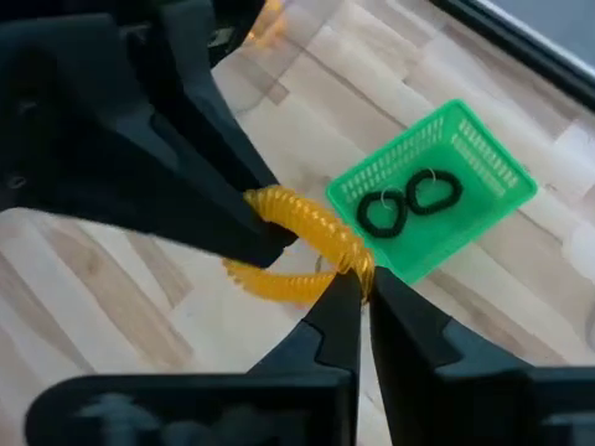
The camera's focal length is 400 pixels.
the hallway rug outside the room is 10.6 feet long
**Question:** At what distance from the camera does the point near 308,232 appear? (Unit: mm)
**Answer:** 111 mm

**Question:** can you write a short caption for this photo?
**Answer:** a robot gripper holds a coiled loop above a wooden surface with a small basket on it.

**Question:** Next, the distance between the point near 308,232 and pixel 516,40. (Unit: mm)
**Answer:** 420 mm

**Question:** Depth to pixel 0,135, please. (Unit: mm)
**Answer:** 93 mm

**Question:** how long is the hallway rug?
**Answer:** 10.6 feet

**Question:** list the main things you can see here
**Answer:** there's a black gripper, a yellow-orange coiled loop, a green basket with two dark rings in it, and a wood-patterned surface.

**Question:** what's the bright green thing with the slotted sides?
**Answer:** a small plastic basket

**Question:** Pixel 391,335 and pixel 449,279: which of them is farther from the lens?
**Answer:** pixel 449,279

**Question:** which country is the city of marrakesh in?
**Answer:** marrakesh is in morocco.

